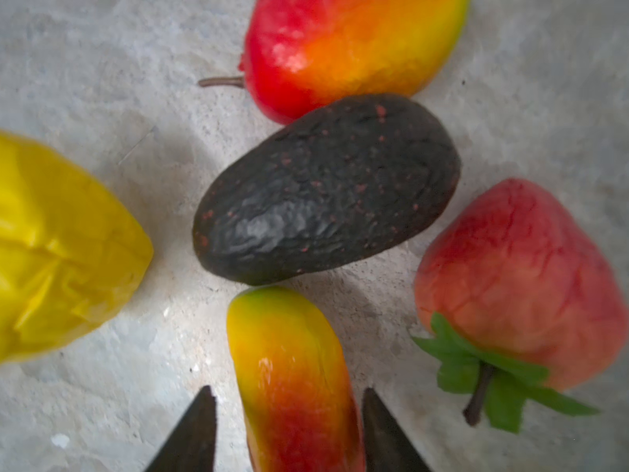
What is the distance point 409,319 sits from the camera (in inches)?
4.74

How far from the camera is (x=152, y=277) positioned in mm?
121

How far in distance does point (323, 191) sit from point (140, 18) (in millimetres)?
126

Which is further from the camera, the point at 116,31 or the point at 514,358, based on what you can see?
the point at 116,31

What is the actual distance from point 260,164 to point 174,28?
93mm

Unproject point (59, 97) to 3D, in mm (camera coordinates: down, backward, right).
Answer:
(-62, -124, -122)

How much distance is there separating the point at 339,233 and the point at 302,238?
12 millimetres

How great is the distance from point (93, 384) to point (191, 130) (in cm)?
12.4

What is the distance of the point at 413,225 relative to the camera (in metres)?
0.091

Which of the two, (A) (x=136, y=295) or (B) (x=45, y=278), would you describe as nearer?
(B) (x=45, y=278)

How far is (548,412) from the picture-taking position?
0.120 m

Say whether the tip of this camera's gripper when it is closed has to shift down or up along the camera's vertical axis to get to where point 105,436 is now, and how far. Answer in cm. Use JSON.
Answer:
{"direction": "down", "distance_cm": 3.6}

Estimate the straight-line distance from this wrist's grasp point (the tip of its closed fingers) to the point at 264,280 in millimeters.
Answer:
42

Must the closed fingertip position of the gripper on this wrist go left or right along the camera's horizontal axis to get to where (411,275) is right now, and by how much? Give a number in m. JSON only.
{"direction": "right", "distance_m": 0.049}

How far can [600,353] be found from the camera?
83mm

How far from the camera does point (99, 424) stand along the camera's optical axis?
0.119 metres

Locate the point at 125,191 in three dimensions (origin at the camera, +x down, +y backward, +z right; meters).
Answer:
(-0.020, -0.122, -0.090)

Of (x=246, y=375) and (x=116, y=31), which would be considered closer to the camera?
(x=246, y=375)

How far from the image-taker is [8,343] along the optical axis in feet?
0.225

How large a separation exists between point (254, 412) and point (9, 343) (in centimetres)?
7.2

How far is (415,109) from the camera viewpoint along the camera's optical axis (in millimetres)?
88

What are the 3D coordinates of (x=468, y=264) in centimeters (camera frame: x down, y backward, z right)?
(0.9, -9.2, 5.2)

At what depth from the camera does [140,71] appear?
124 mm

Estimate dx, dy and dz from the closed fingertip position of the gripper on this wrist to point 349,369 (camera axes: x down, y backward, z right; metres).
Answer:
(0.003, -0.028, 0.021)

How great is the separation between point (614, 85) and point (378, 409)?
0.161 meters
